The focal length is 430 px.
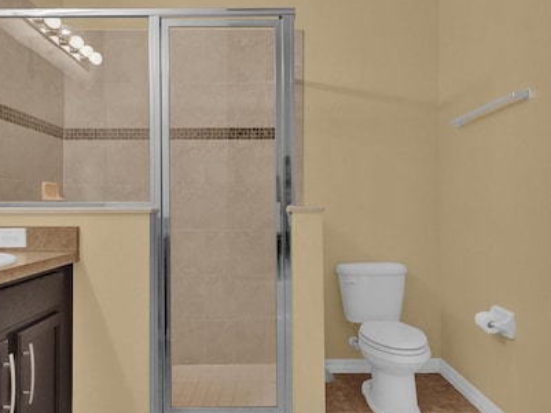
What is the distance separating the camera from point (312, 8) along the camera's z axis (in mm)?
2792

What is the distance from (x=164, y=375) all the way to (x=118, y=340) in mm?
247

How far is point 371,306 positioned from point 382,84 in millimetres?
1401

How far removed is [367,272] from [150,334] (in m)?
1.32

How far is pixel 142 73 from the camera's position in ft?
6.16

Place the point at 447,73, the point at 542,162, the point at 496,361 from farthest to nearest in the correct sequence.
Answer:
1. the point at 447,73
2. the point at 496,361
3. the point at 542,162

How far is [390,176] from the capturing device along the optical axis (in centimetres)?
278

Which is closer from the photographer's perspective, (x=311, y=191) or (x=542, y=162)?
(x=542, y=162)

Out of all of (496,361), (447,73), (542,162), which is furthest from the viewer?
(447,73)

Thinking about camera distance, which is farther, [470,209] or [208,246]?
[470,209]

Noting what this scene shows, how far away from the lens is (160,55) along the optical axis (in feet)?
6.07

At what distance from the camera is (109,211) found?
5.78 feet

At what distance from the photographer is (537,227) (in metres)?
1.80

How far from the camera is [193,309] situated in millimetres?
1841

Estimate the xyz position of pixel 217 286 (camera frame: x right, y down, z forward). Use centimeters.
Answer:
(-25, 35, 186)

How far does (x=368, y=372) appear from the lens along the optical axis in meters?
2.73

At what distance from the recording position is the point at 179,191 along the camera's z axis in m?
1.85

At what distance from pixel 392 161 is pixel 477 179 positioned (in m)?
0.59

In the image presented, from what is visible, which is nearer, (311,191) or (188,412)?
(188,412)

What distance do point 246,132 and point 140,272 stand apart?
2.45 ft

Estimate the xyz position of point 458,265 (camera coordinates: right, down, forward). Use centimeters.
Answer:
(107, 35, 254)

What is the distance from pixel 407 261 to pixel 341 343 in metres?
0.68

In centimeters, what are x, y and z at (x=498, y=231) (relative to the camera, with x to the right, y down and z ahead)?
(107, 12, 210)
